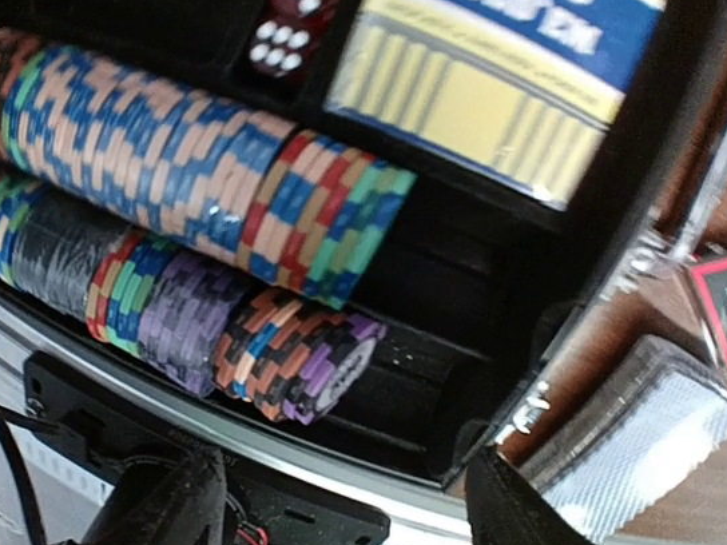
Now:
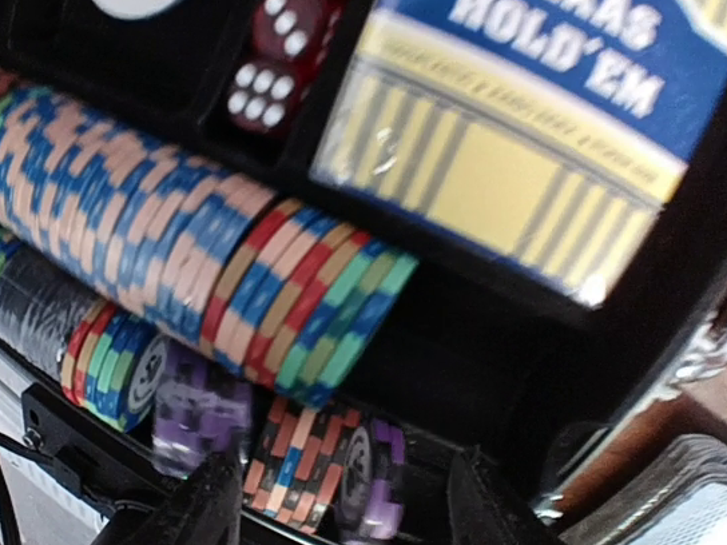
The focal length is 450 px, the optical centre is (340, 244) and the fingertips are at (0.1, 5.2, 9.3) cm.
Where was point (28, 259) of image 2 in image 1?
[51, 207]
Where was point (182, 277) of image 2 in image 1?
[226, 189]
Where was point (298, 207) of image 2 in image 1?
[316, 134]
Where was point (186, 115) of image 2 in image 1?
[212, 65]
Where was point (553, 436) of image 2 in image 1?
[536, 321]
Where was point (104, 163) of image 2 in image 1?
[147, 102]
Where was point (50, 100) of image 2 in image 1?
[83, 55]
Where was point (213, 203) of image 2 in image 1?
[249, 129]
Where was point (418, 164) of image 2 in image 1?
[412, 96]
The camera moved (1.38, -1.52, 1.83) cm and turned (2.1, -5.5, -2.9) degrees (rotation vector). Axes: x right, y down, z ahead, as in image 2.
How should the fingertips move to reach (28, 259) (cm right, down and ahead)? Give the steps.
Same point in image 1: (51, 207)
Lens distortion: too large to triangulate
Depth ≈ 10.6 cm
Right of the camera ≈ -8.8 cm
Down from the camera ≈ 0.4 cm
From the fingertips = (right, down, depth) - fingertips = (-8.8, 0.4, 10.6) - (0.1, 5.2, 9.3) = (-8.9, -4.8, 1.3) cm
Between the fingers? no
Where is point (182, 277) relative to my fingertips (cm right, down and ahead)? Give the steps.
Same point in image 1: (226, 189)
Lens distortion: small
Without the rotation = (226, 189) rotated by (-2.1, 5.5, 2.9) degrees = (274, 202)
Disparity in x = 274 - 182 = 92 px
Pixels from centre = 274 - 340 = -66 px
Depth = (focal length × move right - pixels from centre × move ahead) / disparity = (450 × 1.38 - (-66) × 1.83) / 92 = (621 - (-120.78)) / 92 = 741.78 / 92 = 8.1 cm
Right of the camera ≈ -3.0 cm
Down from the camera ≈ 0.6 cm
From the fingertips = (right, down, depth) - fingertips = (-3.0, 0.6, 8.1) - (0.1, 5.2, 9.3) = (-3.1, -4.6, -1.2) cm
Between the fingers? no
